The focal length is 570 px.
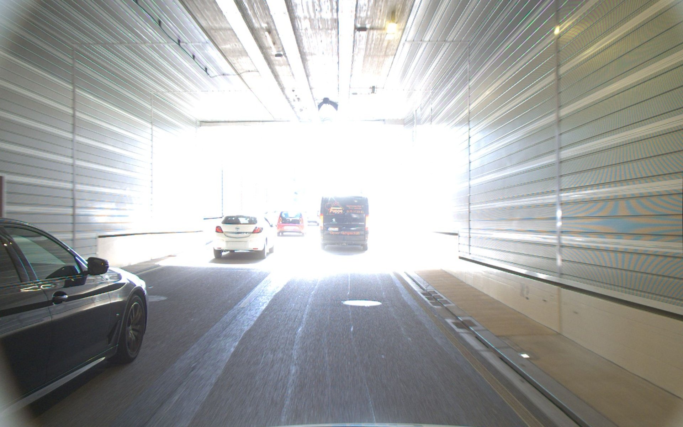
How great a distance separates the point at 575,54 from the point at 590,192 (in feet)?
5.41

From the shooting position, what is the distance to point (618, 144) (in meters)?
5.88

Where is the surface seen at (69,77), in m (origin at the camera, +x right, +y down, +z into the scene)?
(-5.86, -2.68, 12.14)

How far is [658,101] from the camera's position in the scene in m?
5.13

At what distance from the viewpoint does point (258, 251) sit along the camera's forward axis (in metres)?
18.1

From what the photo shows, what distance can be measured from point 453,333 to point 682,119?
3.79m

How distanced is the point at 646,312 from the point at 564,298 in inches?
75.6

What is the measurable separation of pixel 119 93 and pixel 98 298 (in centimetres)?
1101

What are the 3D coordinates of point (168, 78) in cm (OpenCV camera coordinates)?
(-487, -340, 1562)

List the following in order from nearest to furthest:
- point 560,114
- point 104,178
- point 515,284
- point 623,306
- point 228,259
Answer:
1. point 623,306
2. point 560,114
3. point 515,284
4. point 104,178
5. point 228,259

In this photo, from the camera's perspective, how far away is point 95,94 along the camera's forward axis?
13.4 m

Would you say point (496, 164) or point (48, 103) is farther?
point (48, 103)

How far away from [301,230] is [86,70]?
19.5 meters

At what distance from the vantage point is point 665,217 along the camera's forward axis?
5049 millimetres

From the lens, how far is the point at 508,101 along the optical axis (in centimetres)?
952

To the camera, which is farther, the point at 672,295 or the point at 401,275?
the point at 401,275

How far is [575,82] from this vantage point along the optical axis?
22.6 feet

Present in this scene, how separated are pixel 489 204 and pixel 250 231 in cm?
910

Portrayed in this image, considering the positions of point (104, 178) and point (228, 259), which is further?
point (228, 259)

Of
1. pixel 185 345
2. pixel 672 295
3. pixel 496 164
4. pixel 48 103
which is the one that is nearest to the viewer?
pixel 672 295

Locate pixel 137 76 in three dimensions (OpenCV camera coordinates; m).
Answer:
(-5.57, -3.39, 15.28)

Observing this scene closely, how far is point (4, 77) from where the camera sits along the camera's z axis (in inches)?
383

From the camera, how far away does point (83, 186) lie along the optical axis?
12.7 meters
